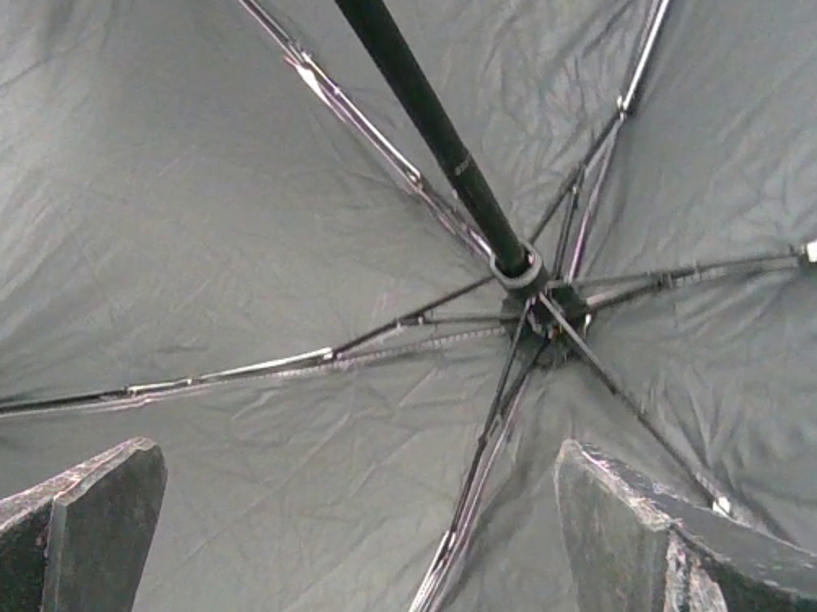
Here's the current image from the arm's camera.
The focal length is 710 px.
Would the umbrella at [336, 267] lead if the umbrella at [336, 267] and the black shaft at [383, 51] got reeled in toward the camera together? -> no
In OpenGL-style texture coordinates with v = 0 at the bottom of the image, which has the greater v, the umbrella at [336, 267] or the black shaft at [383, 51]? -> the black shaft
